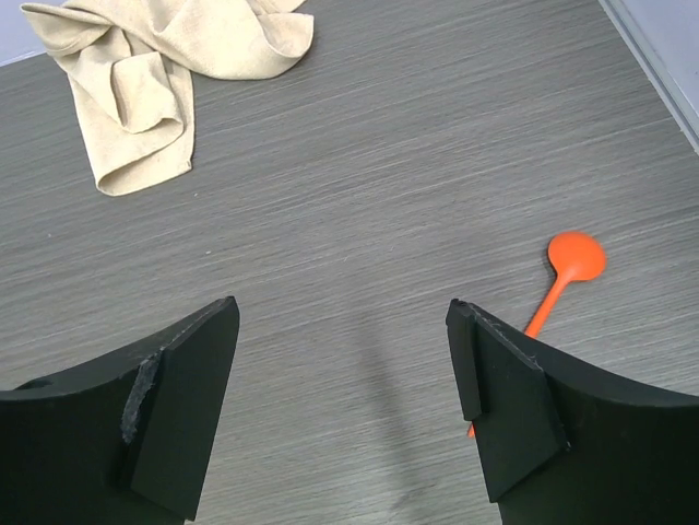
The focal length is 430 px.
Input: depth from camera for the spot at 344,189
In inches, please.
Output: 14.9 inches
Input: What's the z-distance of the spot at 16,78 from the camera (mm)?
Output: 510 millimetres
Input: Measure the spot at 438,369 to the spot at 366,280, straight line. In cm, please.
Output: 8.8 centimetres
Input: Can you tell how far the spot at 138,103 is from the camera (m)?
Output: 0.441 metres
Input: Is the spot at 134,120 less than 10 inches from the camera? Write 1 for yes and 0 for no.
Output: 0
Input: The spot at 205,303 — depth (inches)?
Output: 14.3 inches
